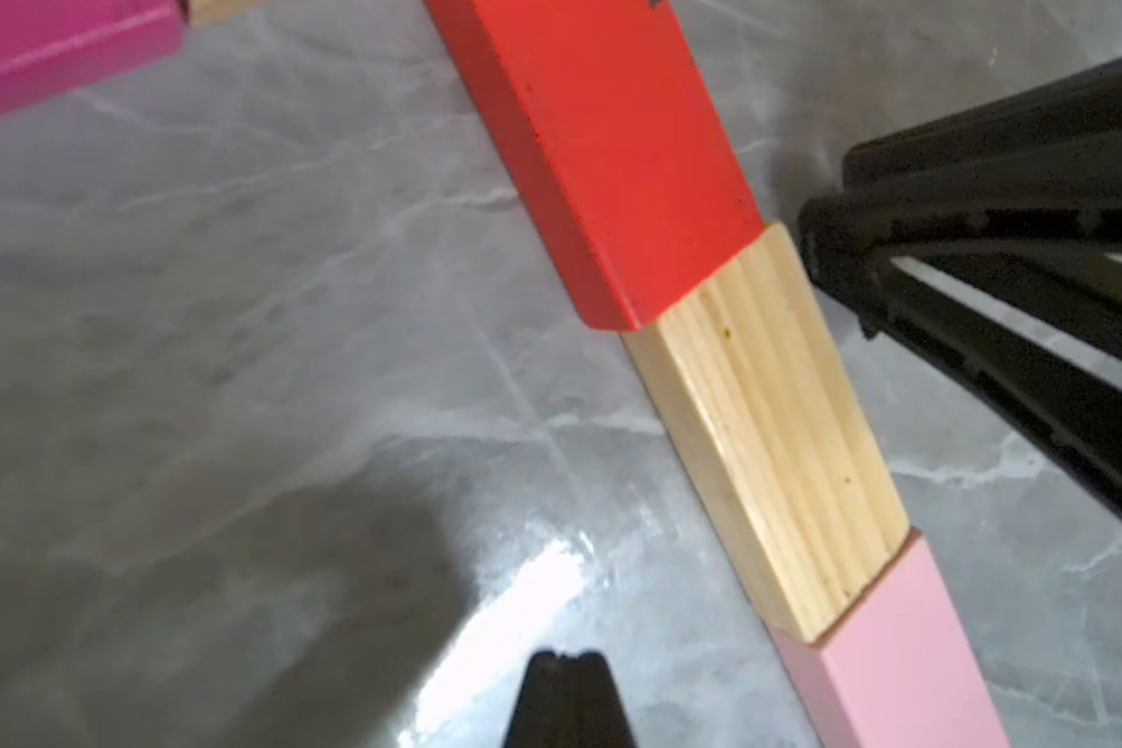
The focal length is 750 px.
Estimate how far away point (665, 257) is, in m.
0.112
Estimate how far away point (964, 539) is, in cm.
16.2
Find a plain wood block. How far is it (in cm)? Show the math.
Location: (742, 368)
Endpoints: (703, 284), (856, 597)
Size in pixels = sqrt((856 - 703)^2 + (597 - 284)^2) = 348 px
Real size: about 5.9 cm
Depth = focal length * real size / size in pixels = 750 * 5.9 / 348 = 12.7 cm
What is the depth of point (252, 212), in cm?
10.0
